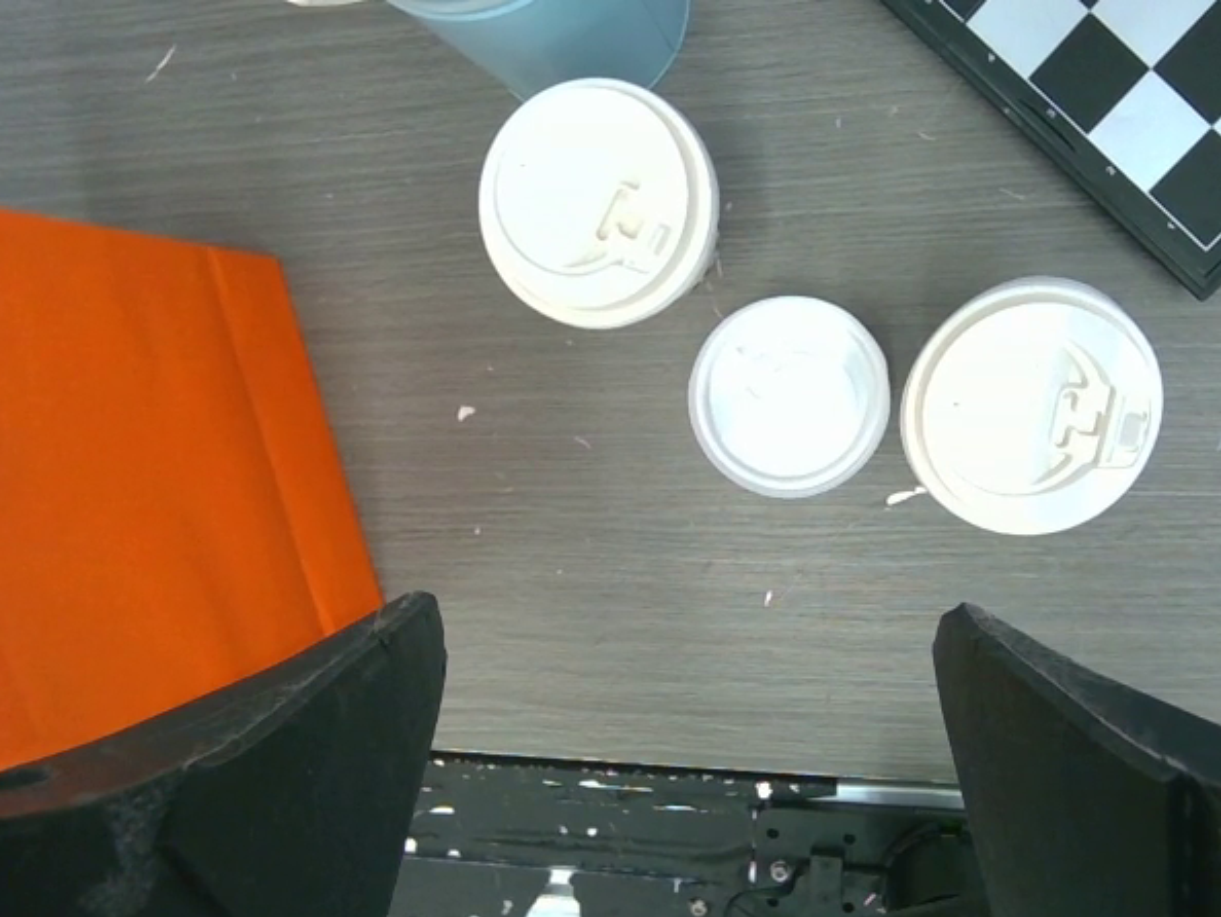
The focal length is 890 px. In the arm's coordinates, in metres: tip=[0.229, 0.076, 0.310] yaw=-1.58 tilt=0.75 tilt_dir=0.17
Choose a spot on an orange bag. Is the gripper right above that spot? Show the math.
Orange bag: pixel (107, 554)
Spot straight below the gripper: (793, 463)
Offset right in the picture ≈ -0.243 m
Offset up in the picture ≈ -0.024 m
Picture right, in the arm's axes = (cos(yaw), sin(yaw)) = (cos(-1.58), sin(-1.58)) = (-0.009, -1.000)
Picture up, in the arm's axes = (-sin(yaw), cos(yaw)) = (1.000, -0.009)
Move = offset right * picture right + offset up * picture up = -0.243 * (-0.009, -1.000) + (-0.024) * (1.000, -0.009) = (-0.022, 0.243) m
Target = tip + move = (0.229, 0.076) + (-0.022, 0.243) = (0.207, 0.319) m
Length of the move = sqrt((-0.022)^2 + 0.243^2) = 0.244 m
Lined up (within 0.02 m)? 0.244 >= 0.02, so no
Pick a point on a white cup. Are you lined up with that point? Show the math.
White cup: pixel (597, 179)
Spot straight below the gripper: (793, 463)
Offset right in the picture ≈ -0.065 m
Offset up in the picture ≈ 0.110 m
Picture right, in the arm's axes = (cos(yaw), sin(yaw)) = (cos(-1.58), sin(-1.58)) = (-0.009, -1.000)
Picture up, in the arm's axes = (-sin(yaw), cos(yaw)) = (1.000, -0.009)
Move = offset right * picture right + offset up * picture up = -0.065 * (-0.009, -1.000) + 0.110 * (1.000, -0.009) = (0.111, 0.064) m
Target = tip + move = (0.229, 0.076) + (0.111, 0.064) = (0.340, 0.140) m
Length of the move = sqrt(0.111^2 + 0.064^2) = 0.128 m
Lined up (within 0.02 m)? 0.128 >= 0.02, so no
